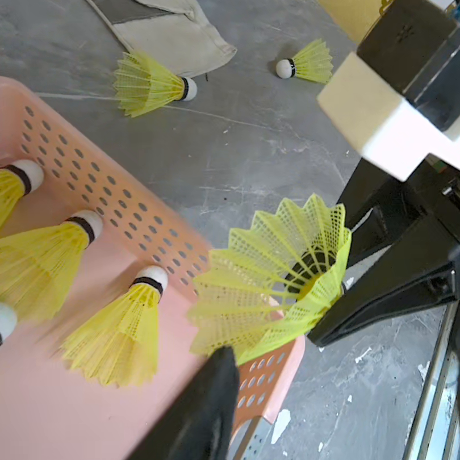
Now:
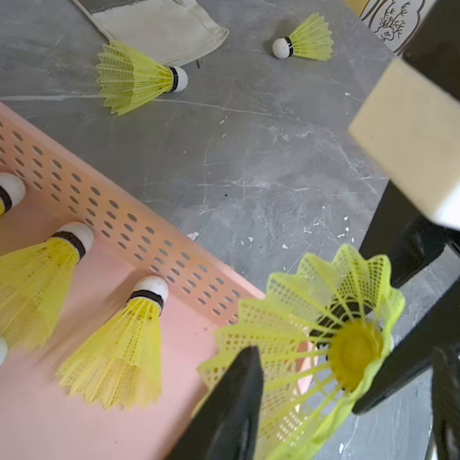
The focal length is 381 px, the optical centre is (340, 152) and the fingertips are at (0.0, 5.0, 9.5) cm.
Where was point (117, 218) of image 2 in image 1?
[128, 207]
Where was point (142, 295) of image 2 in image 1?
[144, 282]
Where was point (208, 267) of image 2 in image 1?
[208, 258]
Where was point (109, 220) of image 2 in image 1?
[120, 209]
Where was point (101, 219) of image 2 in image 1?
[112, 208]
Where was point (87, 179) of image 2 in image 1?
[106, 168]
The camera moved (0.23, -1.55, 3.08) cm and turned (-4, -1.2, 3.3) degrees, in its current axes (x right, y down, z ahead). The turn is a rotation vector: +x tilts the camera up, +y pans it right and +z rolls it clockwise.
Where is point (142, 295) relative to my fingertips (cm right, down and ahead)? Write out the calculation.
Match in image 1: (144, 282)
Lens distortion: small
With the camera's turn undone = (144, 282) rotated by (4, 1.2, -3.3) degrees = (165, 262)
Shift in y = 262 - 295 = -33 px
Pixels from centre = 262 - 152 = 110 px
Depth = (focal length · move down - pixels from centre · move ahead) / shift = (381 · (-1.55) - 110 · 3.08) / (-33) = (-590.55 - 338.8) / (-33) = -929.35 / (-33) = 28.2 cm
Right of the camera ≈ -14.7 cm
Down from the camera ≈ 9.9 cm
From the fingertips = (right, down, depth) - fingertips = (-14.7, 9.9, 28.2) - (0.0, 5.0, 9.5) = (-14.7, 4.9, 18.7) cm
Would closing now pinch that exact spot? no
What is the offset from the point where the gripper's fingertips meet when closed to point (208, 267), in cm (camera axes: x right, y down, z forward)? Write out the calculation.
Match in image 1: (208, 258)
Lens distortion: small
With the camera's turn undone = (208, 258) rotated by (4, 1.2, -3.3) degrees = (224, 236)
Shift in y = 236 - 267 = -31 px
Pixels from centre = 236 - 152 = 84 px
Depth = (focal length · move down - pixels from centre · move ahead) / shift = (381 · (-1.55) - 84 · 3.08) / (-31) = (-590.55 - 258.72) / (-31) = -849.27 / (-31) = 27.4 cm
Right of the camera ≈ -9.5 cm
Down from the camera ≈ 7.7 cm
From the fingertips = (right, down, depth) - fingertips = (-9.5, 7.7, 27.4) - (0.0, 5.0, 9.5) = (-9.5, 2.7, 17.9) cm
Would closing now pinch that exact spot? no
